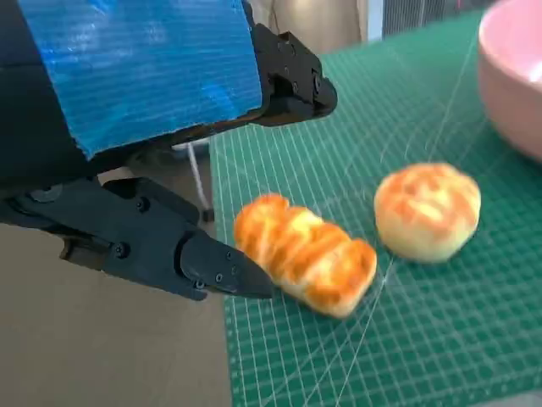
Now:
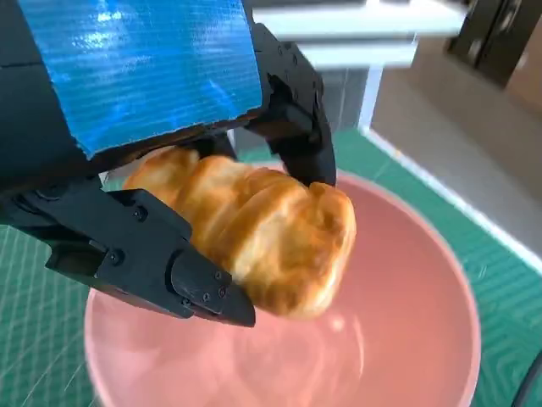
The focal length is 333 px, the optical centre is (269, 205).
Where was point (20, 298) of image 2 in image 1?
[337, 113]
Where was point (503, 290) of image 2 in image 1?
out of view
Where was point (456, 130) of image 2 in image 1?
out of view
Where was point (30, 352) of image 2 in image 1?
[365, 140]
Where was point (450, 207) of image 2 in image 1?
out of view
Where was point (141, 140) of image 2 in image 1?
on the gripper
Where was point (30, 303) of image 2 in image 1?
[347, 116]
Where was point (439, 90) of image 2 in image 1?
out of view
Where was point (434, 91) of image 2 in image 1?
out of view
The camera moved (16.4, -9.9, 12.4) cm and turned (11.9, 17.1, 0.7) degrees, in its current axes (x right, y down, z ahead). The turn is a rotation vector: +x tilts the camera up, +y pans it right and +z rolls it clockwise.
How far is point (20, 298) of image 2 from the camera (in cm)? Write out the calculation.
Same point in image 1: (337, 113)
Lens distortion: small
Without the rotation = (337, 113) rotated by (-11.9, -17.1, -0.7) degrees = (235, 185)
Parallax in x = 235 − 20 = 215 px
Pixels from centre = 235 − 269 = -34 px
Depth = (focal length × move right − pixels from centre × move ahead) / parallax = (333 × 16.4 − (-34) × 12.4) / 215 = (5461.2 − (-421.6)) / 215 = 5882.8 / 215 = 27.4 cm
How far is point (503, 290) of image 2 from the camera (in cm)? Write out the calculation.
Same point in image 1: out of view, so can't triangulate
Depth by eye ≈ 27.8 cm
